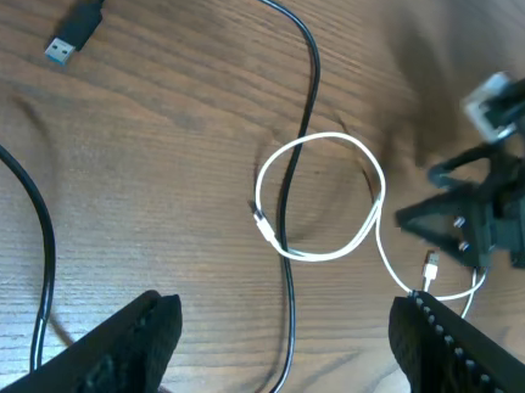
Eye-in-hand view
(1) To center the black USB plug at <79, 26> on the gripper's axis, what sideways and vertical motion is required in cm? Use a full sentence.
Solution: You point straight at the black USB plug at <79, 26> after moving 13 centimeters to the left and 5 centimeters up.
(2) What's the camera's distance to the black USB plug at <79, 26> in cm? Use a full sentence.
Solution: In this image, the depth of the black USB plug at <79, 26> is roughly 24 centimeters.
